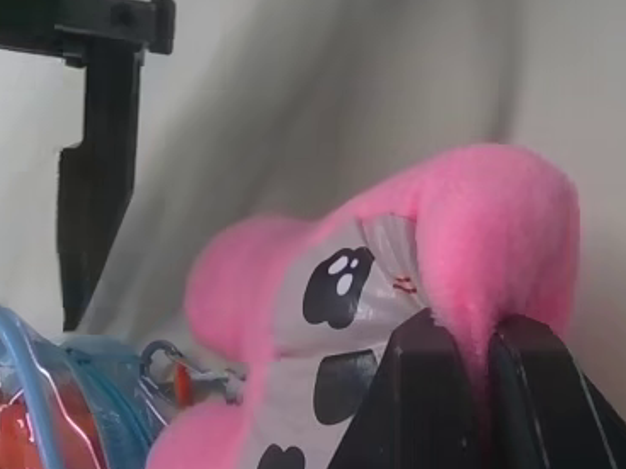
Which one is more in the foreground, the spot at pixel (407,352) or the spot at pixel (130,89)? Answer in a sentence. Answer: Between the spot at pixel (407,352) and the spot at pixel (130,89), the one more in the foreground is the spot at pixel (407,352).
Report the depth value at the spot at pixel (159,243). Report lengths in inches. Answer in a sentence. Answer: The depth at the spot at pixel (159,243) is 9.7 inches.
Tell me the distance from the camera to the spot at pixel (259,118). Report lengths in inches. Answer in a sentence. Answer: The distance between the lens and the spot at pixel (259,118) is 9.8 inches.
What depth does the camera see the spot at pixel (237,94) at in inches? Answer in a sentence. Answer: The depth at the spot at pixel (237,94) is 10.4 inches.
